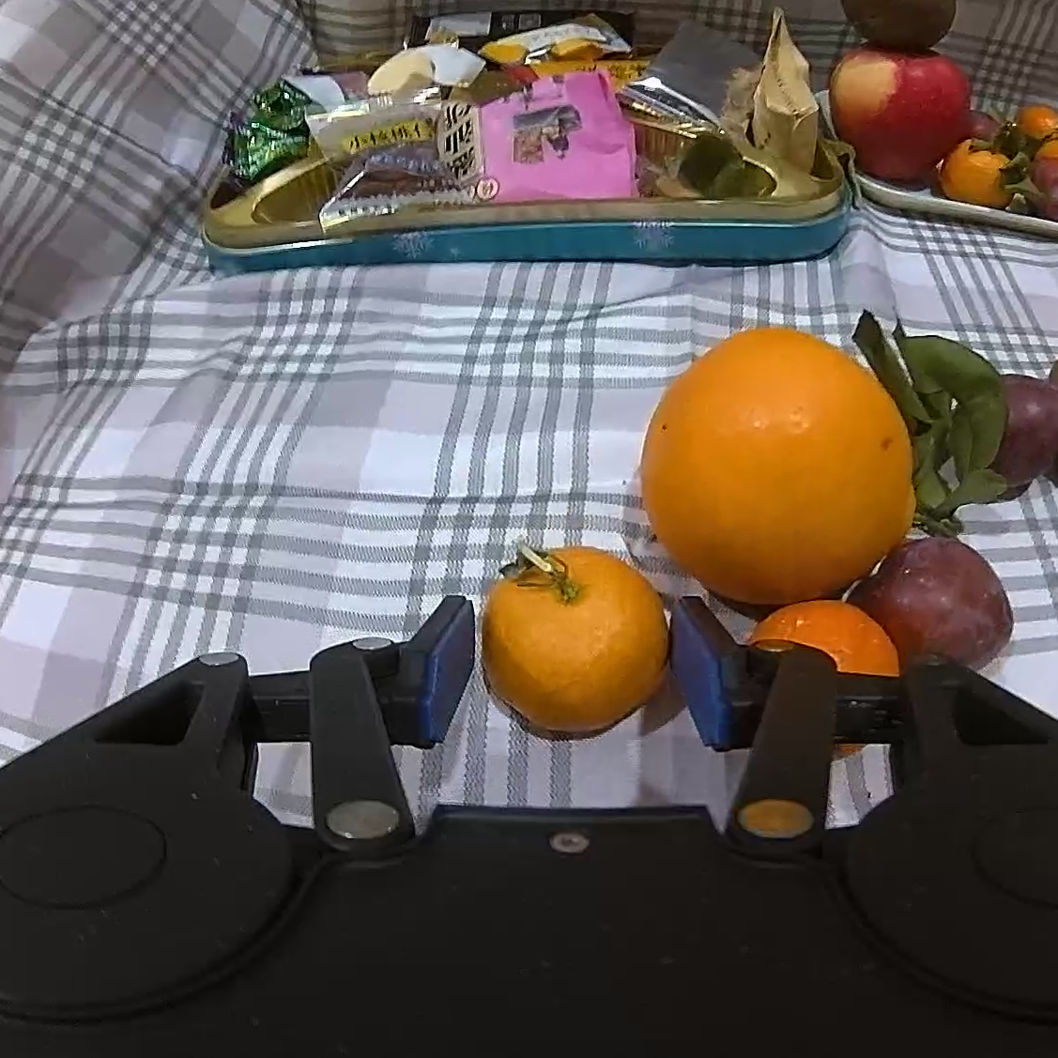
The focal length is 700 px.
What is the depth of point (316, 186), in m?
0.29
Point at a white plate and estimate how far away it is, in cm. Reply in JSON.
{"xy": [990, 214], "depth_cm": 29.1}
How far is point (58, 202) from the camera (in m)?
0.23
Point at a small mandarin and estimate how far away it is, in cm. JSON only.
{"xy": [575, 641], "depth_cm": 14.8}
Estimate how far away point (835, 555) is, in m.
0.15
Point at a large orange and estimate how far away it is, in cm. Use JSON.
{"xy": [779, 463], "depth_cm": 14.6}
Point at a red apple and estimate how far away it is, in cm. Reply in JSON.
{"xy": [901, 111], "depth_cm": 28.4}
